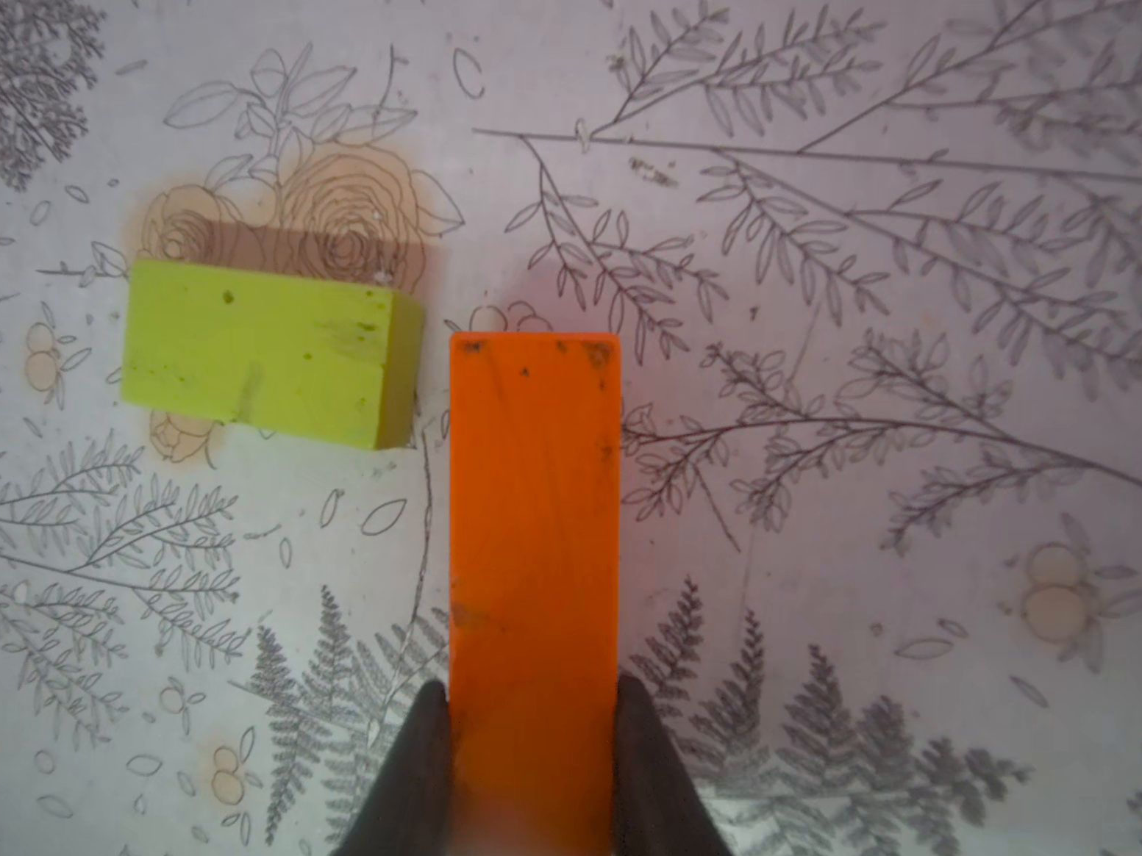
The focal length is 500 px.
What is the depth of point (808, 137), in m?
0.093
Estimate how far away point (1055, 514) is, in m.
0.088
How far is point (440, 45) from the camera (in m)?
0.106
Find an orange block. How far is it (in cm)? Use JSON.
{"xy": [534, 387], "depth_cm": 7.8}
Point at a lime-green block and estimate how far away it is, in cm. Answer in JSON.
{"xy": [284, 353], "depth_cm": 9.9}
